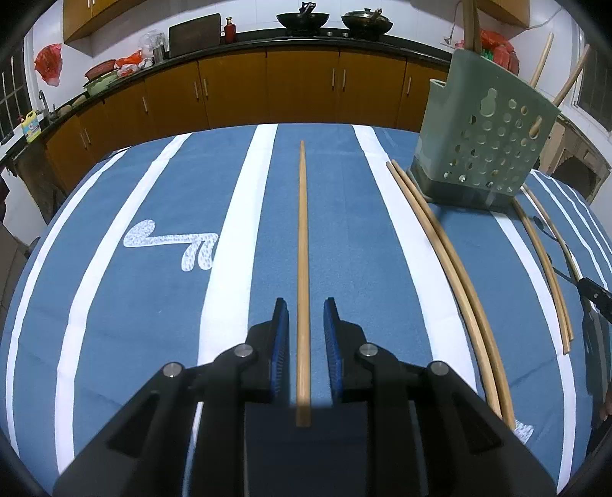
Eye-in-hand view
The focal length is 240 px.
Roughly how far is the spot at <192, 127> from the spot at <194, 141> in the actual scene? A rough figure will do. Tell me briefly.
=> About 125 centimetres.
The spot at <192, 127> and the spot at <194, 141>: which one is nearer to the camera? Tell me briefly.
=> The spot at <194, 141> is closer.
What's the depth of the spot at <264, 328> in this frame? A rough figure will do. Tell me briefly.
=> The depth is 9 centimetres.
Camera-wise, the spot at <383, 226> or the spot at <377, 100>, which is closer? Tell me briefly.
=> Looks like the spot at <383, 226>.
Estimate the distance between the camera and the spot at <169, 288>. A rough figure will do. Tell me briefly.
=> The depth is 14 centimetres.
